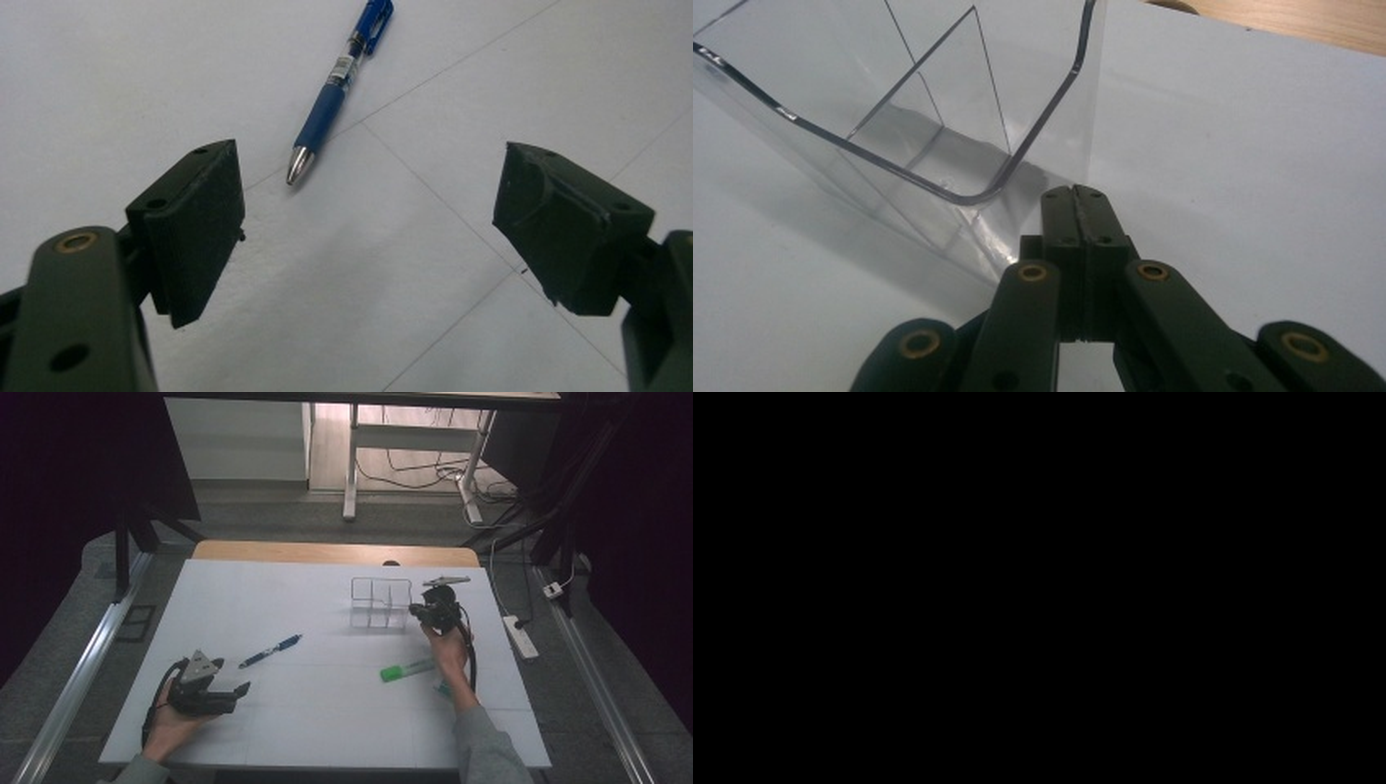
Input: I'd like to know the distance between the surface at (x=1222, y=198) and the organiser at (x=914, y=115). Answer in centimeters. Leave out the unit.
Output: 15.9
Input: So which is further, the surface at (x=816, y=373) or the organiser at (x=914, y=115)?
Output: organiser at (x=914, y=115)
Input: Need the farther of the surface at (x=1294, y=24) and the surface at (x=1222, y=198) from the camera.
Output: surface at (x=1294, y=24)
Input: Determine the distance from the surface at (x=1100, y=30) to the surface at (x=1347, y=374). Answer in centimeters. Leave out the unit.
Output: 20.9
